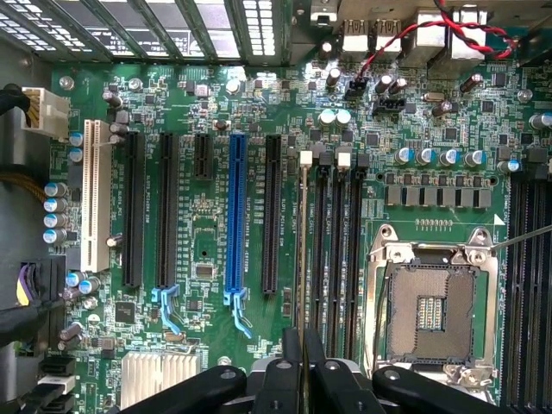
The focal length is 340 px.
**Question:** How far is the surface at (115, 210) from me, looking through this camera?
**Answer:** 20.5 centimetres

**Question:** Using depth, how far is the surface at (143, 236) from the surface at (289, 323)?
**Answer:** 10.2 centimetres

**Question:** What depth would a depth sensor at the camera report for the surface at (289, 323)?
**Answer:** 20.5 centimetres

**Question:** what is distance between the surface at (115, 210) and the surface at (550, 153)
**Answer:** 26.3 centimetres

**Question:** From the camera, how far is the surface at (182, 186)?
**Answer:** 20.5 centimetres

**Question:** From the surface at (182, 186), how far is the surface at (122, 145)?
**Answer:** 4.3 centimetres

